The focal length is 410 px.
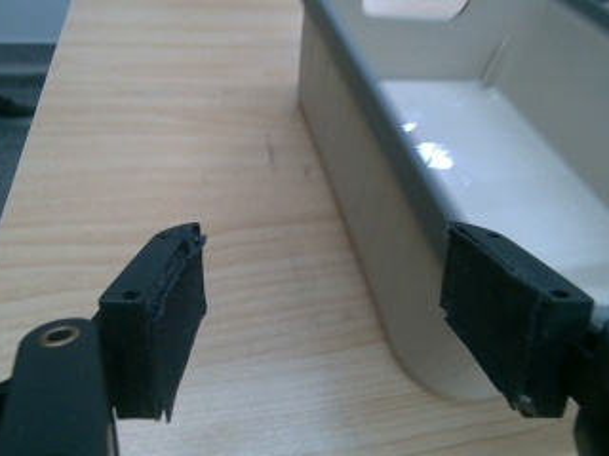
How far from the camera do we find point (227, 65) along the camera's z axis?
34.7 cm

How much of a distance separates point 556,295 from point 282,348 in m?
0.132

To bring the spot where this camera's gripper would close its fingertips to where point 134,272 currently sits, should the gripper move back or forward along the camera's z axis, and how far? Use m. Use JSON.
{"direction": "back", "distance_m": 0.040}

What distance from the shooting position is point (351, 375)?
18.2 centimetres

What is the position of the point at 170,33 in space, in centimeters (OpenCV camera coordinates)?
(-12.4, -18.0, 37.4)

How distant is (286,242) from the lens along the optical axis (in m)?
0.227

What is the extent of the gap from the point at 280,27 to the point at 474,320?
397 mm

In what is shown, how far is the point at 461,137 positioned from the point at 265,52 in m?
0.187

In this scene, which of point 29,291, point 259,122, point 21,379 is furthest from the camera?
point 259,122

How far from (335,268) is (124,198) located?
0.412 feet

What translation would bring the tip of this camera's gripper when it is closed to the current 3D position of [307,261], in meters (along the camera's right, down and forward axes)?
(-0.002, 0.010, 0.106)

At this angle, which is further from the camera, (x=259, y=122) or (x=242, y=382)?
(x=259, y=122)

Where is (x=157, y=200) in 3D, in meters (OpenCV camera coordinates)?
(-0.085, -0.016, 0.234)

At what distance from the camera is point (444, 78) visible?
355 millimetres

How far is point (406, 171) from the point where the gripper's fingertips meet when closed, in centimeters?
5.9

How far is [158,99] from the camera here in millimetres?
301

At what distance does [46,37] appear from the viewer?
3.787ft

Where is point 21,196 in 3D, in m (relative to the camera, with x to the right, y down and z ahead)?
(-0.157, -0.017, 0.220)

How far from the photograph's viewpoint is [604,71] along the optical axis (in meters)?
0.266

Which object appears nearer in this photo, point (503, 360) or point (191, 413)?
point (503, 360)

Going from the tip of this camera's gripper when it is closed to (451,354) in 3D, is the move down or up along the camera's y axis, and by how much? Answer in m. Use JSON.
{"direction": "down", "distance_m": 0.037}

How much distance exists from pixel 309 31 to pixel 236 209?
11.9 cm

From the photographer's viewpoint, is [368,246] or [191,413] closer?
[191,413]

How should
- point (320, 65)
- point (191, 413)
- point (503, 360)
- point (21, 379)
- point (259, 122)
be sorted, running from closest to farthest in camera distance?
point (21, 379) → point (503, 360) → point (191, 413) → point (320, 65) → point (259, 122)

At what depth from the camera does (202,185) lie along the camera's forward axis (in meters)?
0.247

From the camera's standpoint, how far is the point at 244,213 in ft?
0.777
